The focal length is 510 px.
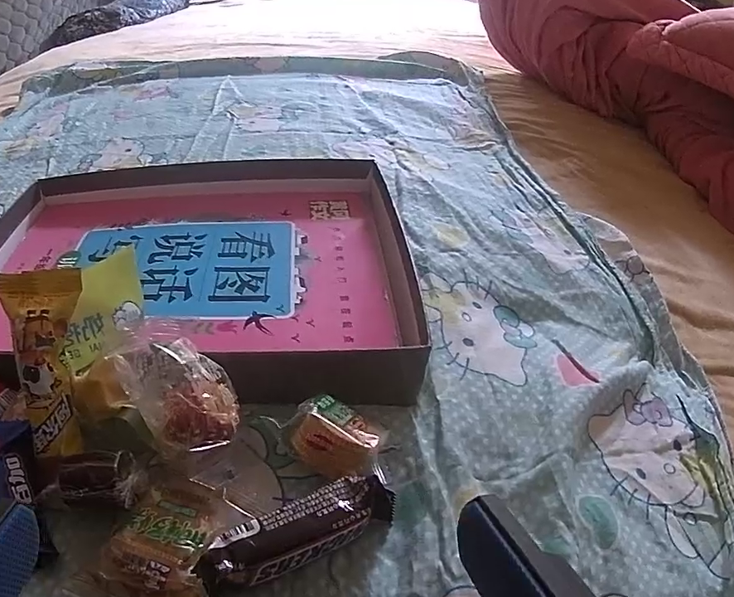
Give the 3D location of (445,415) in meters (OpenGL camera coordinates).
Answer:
(0.039, -0.056, -0.243)

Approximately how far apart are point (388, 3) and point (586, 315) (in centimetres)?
126.4

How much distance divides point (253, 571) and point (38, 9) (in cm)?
140.0

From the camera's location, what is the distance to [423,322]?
25.9 centimetres

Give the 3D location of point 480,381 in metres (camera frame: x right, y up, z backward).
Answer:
(0.063, -0.043, -0.270)

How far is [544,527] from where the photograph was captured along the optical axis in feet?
0.665

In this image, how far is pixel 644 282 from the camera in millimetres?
369

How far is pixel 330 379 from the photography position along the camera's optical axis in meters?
0.245

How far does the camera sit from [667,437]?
0.842 feet

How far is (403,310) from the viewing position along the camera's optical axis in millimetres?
295

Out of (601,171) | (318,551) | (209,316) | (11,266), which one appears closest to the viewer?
(318,551)

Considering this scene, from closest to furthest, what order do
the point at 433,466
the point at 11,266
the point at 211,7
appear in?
the point at 433,466 < the point at 11,266 < the point at 211,7

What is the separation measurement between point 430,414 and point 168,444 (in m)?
0.127

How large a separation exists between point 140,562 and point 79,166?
44.1 cm

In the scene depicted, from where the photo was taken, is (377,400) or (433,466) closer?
(433,466)

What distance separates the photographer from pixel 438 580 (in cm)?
17.8

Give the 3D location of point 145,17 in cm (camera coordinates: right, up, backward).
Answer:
(-54.4, 78.3, -113.6)

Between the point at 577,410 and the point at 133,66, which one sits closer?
the point at 577,410

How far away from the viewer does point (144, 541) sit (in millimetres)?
163

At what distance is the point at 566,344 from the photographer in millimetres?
312

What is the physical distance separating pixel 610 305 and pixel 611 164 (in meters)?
0.312

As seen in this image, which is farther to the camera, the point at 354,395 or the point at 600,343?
the point at 600,343

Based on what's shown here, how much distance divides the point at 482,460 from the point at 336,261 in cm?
17.2
